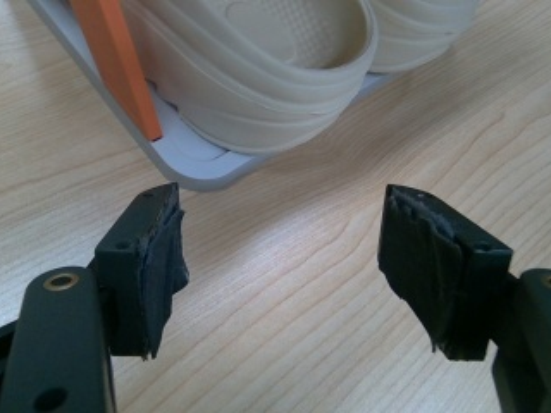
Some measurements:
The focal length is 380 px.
The direct distance between the surface at (x=253, y=353) and the surface at (x=166, y=362) works out to 1.4 inches.
Measured from the camera, the surface at (x=376, y=348) is 6.6 inches away.
Measured from the camera, the farther of the surface at (x=403, y=264) and the surface at (x=253, y=353) is the surface at (x=253, y=353).
The segment joining the surface at (x=198, y=298) and the surface at (x=376, y=348) has a length of 3.2 inches.
